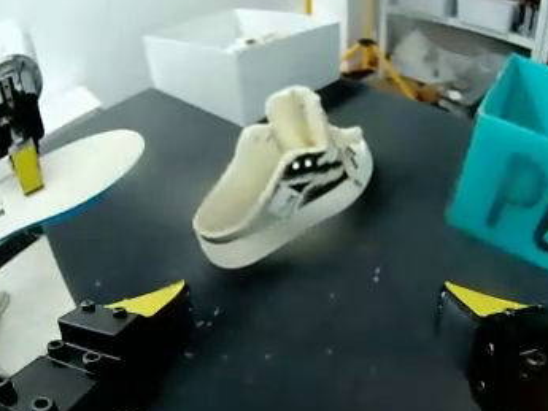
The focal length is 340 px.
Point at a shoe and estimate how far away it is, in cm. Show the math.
Pixel: (301, 169)
Edges: (216, 264), (333, 125)
Apparent size = √((333 − 216)² + (264 − 125)²) = 182 px
Physical size ≈ 20.1 cm
Distance = focal length × physical size ÷ apparent size = 340 × 20.1 ÷ 182 = 37.5 cm
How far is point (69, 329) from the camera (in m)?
0.063
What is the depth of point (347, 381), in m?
0.249
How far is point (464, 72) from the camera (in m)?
1.915
